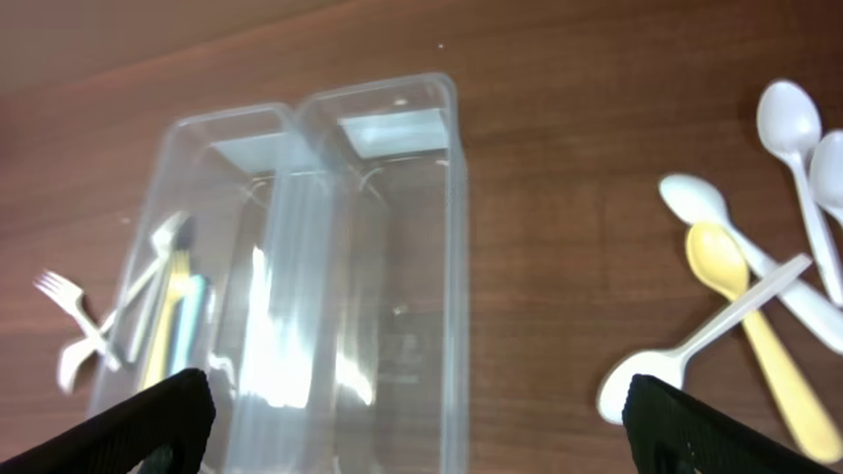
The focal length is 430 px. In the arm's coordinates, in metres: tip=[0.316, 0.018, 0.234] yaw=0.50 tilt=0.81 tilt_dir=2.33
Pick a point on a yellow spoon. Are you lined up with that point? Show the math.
Yellow spoon: pixel (738, 282)
Where the gripper would land if it went straight down: (503, 390)
Offset right in the image ≈ 0.165 m
Offset up in the image ≈ 0.071 m
Image right, in the arm's axes = (cos(yaw), sin(yaw)) = (cos(0.50), sin(0.50)) = (0.878, 0.479)
Image up, in the arm's axes = (-sin(yaw), cos(yaw)) = (-0.479, 0.878)
Move = offset right × image right + offset up × image up = 0.165 × (0.878, 0.479) + 0.071 × (-0.479, 0.878) = (0.111, 0.141) m
Target = tip + move = (0.316, 0.018) + (0.111, 0.141) = (0.427, 0.159) m
Distance to move = √(0.111² + 0.141²) = 0.179 m
Lined up (within 0.02 m)? 0.179 ≥ 0.02, so no
